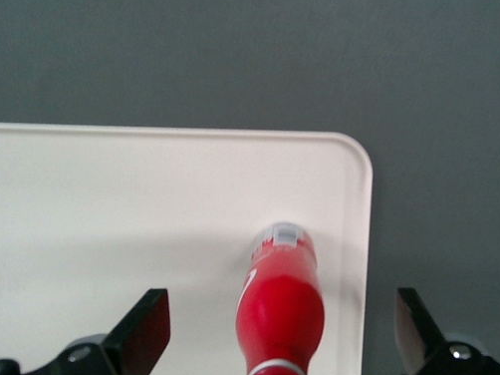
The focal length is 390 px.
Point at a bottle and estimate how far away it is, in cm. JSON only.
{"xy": [281, 309], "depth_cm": 17.8}
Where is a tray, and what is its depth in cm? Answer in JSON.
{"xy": [97, 216], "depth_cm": 29.7}
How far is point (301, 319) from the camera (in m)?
0.178
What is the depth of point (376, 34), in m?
0.292
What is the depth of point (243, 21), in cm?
28.6
